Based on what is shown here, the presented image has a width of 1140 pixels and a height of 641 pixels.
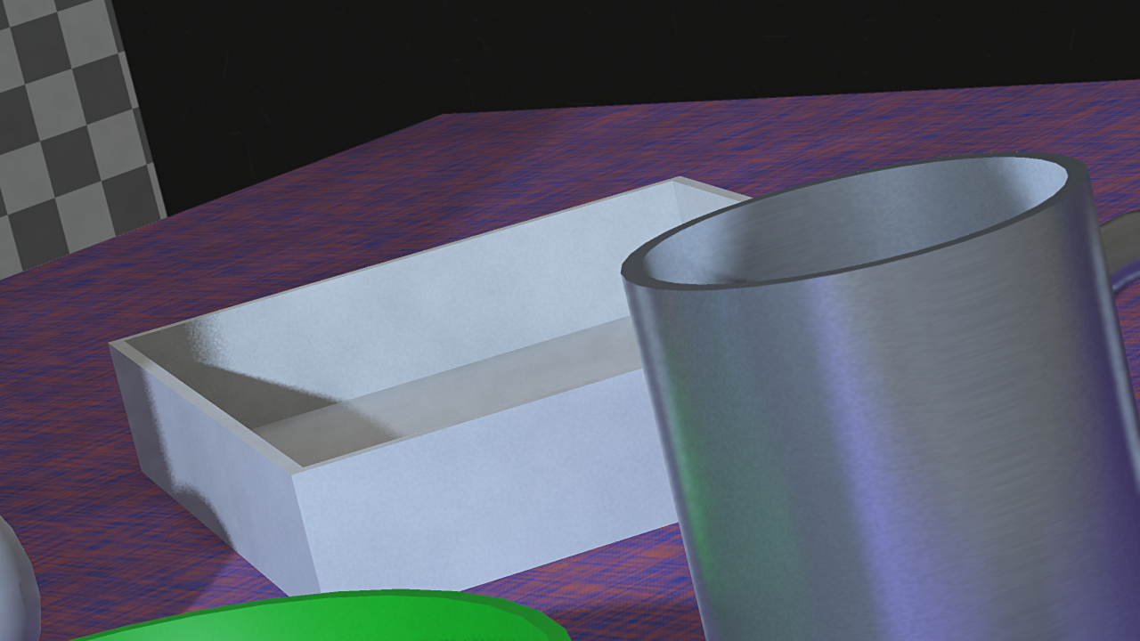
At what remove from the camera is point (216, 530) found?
2.819 ft

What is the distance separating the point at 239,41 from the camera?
3.821 metres

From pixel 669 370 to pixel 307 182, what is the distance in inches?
30.03

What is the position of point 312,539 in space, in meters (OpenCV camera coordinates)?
(-0.051, 0.043, 0.761)

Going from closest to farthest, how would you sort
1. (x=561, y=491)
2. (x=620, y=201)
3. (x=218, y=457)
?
1. (x=561, y=491)
2. (x=218, y=457)
3. (x=620, y=201)

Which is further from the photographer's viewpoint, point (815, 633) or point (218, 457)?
point (218, 457)

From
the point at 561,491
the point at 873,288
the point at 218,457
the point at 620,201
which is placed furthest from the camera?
the point at 620,201

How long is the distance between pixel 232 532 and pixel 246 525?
0.020 metres

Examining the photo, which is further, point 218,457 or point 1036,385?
point 218,457

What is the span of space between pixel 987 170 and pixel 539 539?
0.222 meters

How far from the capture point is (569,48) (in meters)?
4.040

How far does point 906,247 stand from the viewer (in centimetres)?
58.6

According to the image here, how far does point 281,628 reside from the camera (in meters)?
0.629

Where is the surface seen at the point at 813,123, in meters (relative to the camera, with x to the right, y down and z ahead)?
(0.075, -0.061, 1.187)

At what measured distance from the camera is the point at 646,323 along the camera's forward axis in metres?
0.545

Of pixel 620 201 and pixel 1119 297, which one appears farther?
pixel 620 201

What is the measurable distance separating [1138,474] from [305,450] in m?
0.385

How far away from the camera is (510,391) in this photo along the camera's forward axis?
36.14 inches

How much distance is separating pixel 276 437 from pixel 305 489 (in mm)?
169

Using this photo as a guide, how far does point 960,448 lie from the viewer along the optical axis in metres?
0.527

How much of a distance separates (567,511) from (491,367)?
17.4 cm

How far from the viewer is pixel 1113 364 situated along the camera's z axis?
1.787ft

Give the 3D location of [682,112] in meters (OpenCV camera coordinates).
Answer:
(0.037, -0.068, 1.260)
